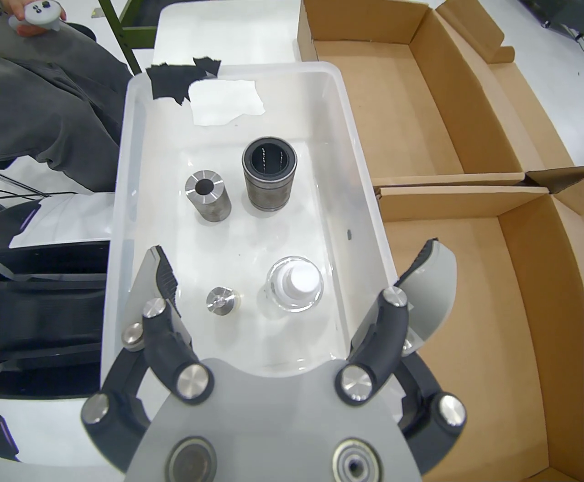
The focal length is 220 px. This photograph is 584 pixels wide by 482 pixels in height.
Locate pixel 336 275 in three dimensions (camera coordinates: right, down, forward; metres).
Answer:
(0.059, 0.049, 0.245)

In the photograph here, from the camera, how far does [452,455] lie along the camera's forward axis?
19.2cm

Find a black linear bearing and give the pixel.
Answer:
[268,174]

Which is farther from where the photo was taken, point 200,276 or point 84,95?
point 84,95

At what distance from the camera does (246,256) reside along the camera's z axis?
247 mm

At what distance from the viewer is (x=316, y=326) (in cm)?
23.0

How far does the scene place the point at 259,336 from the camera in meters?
0.224

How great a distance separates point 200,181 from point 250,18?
37.0cm

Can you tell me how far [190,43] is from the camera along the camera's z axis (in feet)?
1.130

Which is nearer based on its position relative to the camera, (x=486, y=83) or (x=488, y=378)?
(x=488, y=378)

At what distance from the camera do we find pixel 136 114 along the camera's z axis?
7.36 inches

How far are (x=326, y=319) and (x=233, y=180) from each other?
0.645ft

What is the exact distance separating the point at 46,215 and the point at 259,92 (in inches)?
23.33

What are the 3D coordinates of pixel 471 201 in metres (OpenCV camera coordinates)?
(0.205, -0.033, 0.226)

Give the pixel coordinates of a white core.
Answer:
(296, 283)

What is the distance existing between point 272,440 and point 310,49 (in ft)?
1.206

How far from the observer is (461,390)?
211 mm

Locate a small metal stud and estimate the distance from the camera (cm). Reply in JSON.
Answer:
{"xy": [220, 300], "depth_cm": 18.4}

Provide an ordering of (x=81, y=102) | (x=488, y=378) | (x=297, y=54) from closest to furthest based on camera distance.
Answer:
1. (x=488, y=378)
2. (x=297, y=54)
3. (x=81, y=102)

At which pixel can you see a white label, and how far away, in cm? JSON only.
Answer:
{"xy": [226, 102], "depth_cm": 22.7}

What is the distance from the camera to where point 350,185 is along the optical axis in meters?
0.192
